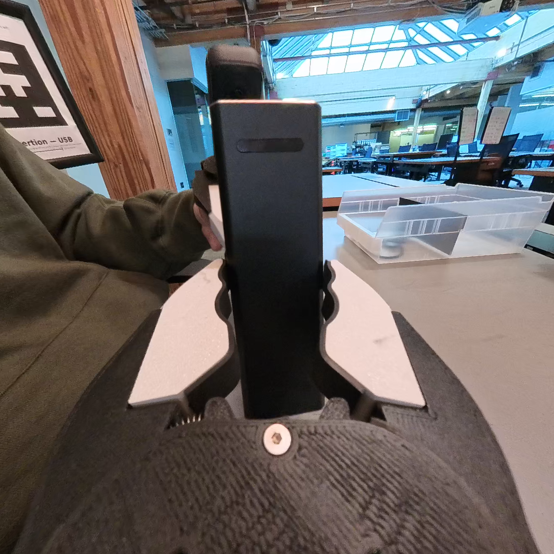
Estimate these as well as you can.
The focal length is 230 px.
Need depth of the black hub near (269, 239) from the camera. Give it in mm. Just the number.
117
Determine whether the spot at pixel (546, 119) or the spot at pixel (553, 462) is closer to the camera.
spot at pixel (553, 462)
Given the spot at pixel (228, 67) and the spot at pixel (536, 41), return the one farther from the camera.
spot at pixel (536, 41)
